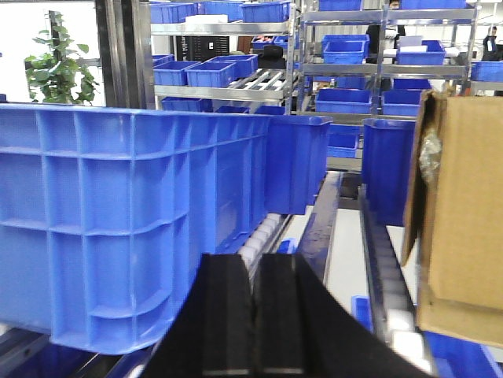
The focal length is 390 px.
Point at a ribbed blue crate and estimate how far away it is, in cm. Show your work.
Location: (208, 74)
Edge pixels: (187, 74), (235, 74)
Span in the image = 235 - 187 = 48 px
Actual span ≈ 36.3 cm
Depth = focal length × actual span / span in the image = 390 × 36.3 / 48 = 294.9 cm
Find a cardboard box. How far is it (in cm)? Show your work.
Location: (453, 212)
Edge pixels: (452, 97), (452, 335)
Span in the image = 335 - 97 = 238 px
Actual span ≈ 19.4 cm
Depth = focal length × actual span / span in the image = 390 × 19.4 / 238 = 31.8 cm
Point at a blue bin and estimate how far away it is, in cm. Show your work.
Location: (388, 138)
Edge pixels: (383, 224), (389, 120)
Span in the image = √((389 - 383)² + (224 - 120)²) = 104 px
Actual span ≈ 17.0 cm
Depth = focal length × actual span / span in the image = 390 × 17.0 / 104 = 63.8 cm
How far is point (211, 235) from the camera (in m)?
0.39
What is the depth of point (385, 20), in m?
2.36
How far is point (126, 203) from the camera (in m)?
0.26
